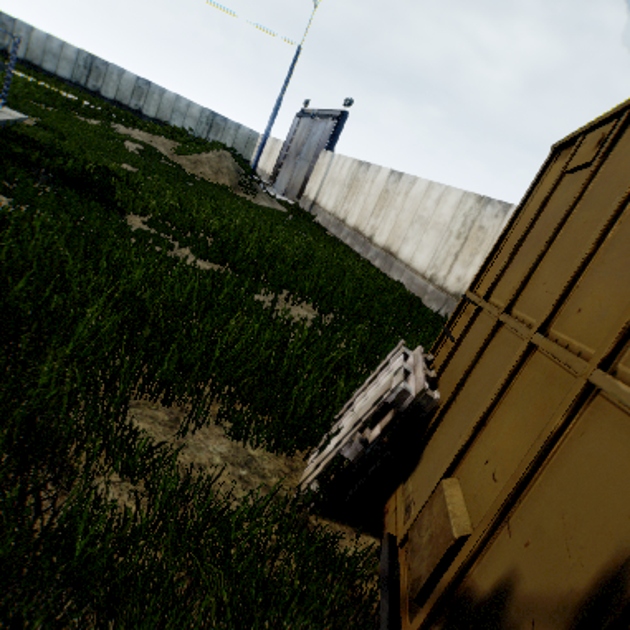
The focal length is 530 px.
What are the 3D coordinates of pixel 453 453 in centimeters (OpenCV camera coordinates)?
(82, 82, 306)

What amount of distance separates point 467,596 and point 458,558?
0.55 feet

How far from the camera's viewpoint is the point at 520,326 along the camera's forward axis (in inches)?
125

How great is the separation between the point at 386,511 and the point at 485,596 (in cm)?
199

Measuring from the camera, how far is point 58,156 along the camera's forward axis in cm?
1337

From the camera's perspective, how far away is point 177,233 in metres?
10.8

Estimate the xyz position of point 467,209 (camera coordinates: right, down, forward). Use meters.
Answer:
(4.61, -3.18, 15.96)

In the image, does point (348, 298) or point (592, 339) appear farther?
point (348, 298)

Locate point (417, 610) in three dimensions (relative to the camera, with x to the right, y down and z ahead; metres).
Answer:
(0.49, 1.43, 2.50)

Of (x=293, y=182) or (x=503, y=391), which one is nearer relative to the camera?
(x=503, y=391)

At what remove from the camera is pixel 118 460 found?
11.7ft

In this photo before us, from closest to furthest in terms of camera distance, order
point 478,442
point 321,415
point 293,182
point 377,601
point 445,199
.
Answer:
1. point 478,442
2. point 377,601
3. point 321,415
4. point 445,199
5. point 293,182

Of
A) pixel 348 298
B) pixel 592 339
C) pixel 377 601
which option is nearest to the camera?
pixel 592 339

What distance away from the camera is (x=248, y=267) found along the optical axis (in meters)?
10.9

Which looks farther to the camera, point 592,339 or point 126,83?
point 126,83

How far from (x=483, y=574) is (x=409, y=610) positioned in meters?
0.66

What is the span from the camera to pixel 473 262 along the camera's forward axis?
14847mm

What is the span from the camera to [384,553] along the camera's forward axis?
3069 mm

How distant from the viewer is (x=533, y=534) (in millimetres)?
1902

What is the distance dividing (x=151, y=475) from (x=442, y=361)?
262 cm

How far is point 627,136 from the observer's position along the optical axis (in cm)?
335

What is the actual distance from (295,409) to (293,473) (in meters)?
0.73

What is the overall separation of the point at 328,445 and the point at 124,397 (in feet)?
5.63
